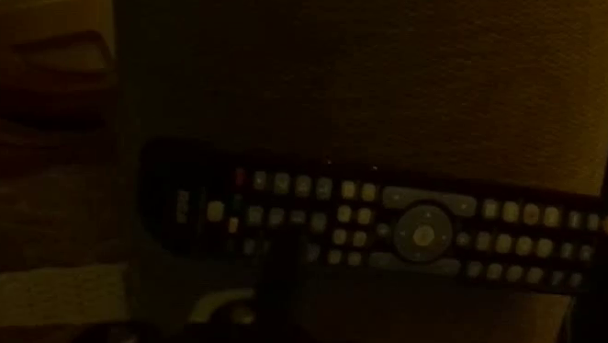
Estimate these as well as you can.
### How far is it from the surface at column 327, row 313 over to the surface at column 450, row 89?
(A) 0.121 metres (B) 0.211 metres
A

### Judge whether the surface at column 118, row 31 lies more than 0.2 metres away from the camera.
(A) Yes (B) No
A

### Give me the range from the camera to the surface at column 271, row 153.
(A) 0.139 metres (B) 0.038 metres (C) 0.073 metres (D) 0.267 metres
D

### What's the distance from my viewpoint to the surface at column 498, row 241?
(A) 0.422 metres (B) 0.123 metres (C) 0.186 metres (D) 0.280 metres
D

